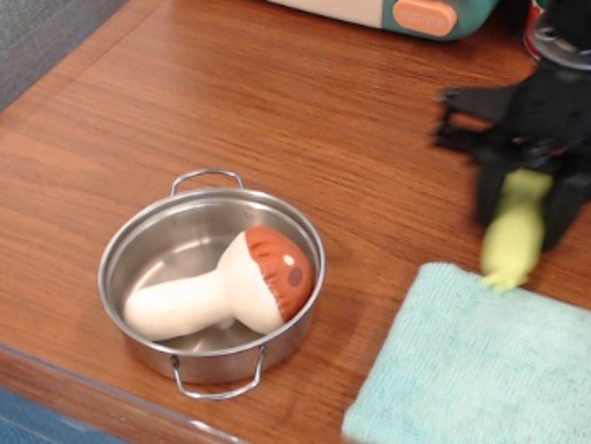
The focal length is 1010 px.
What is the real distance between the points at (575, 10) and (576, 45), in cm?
1.4
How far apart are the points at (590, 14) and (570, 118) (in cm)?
5.1
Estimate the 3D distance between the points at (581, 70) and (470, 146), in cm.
7.4
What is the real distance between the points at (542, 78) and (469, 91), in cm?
4.3
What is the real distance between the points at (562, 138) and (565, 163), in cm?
2.2
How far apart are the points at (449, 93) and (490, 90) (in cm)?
2.0
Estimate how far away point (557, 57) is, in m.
0.401
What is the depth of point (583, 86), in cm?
41.6
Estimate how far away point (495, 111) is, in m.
0.444
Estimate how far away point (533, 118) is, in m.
0.433
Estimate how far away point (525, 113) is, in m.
0.432
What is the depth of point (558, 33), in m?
0.406
